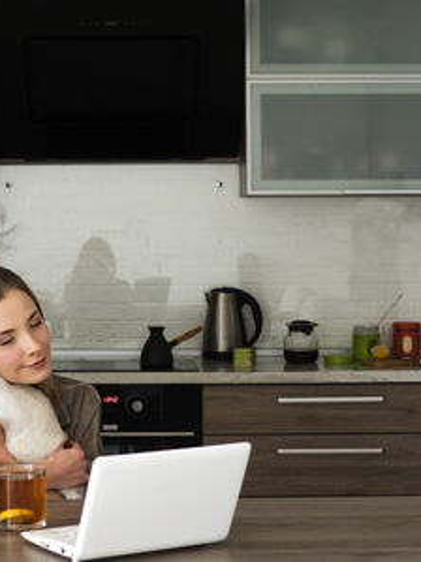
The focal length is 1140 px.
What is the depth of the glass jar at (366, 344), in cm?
419.5
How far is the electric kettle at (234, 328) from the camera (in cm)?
416.0
